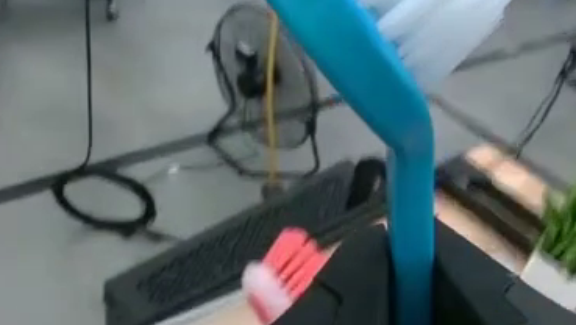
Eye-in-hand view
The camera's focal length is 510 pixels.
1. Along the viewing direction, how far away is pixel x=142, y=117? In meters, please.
2.16
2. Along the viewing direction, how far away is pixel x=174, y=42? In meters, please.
2.74
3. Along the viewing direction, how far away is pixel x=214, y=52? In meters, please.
2.04
